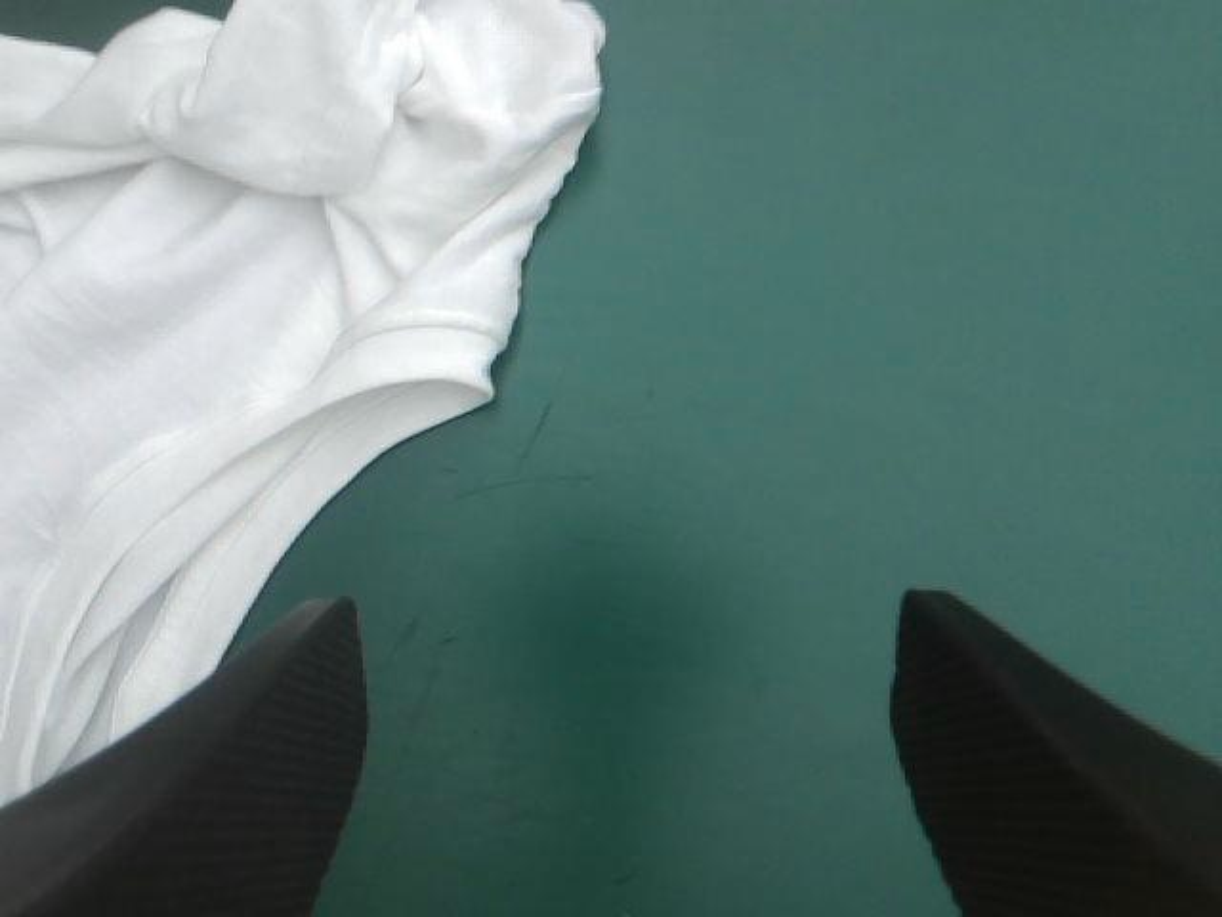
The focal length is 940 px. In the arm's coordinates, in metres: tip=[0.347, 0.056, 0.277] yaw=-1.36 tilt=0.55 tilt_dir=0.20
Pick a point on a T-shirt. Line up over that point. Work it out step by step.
T-shirt: at (273, 209)
Where the gripper would land: (602, 617)
Gap right in the picture ≈ -0.117 m
Gap up in the picture ≈ 0.136 m
Picture right, in the arm's axes = (cos(yaw), sin(yaw)) = (cos(-1.36), sin(-1.36)) = (0.209, -0.978)
Picture up, in the arm's axes = (-sin(yaw), cos(yaw)) = (0.978, 0.209)
Move = gap right · picture right + gap up · picture up = -0.117 · (0.209, -0.978) + 0.136 · (0.978, 0.209) = (0.109, 0.143) m
Target = tip + move = (0.347, 0.056) + (0.109, 0.143) = (0.456, 0.199) m
Distance to move = √(0.109² + 0.143²) = 0.180 m
Lined up to begin with (within 0.02 m)? 0.180 ≥ 0.02, so no
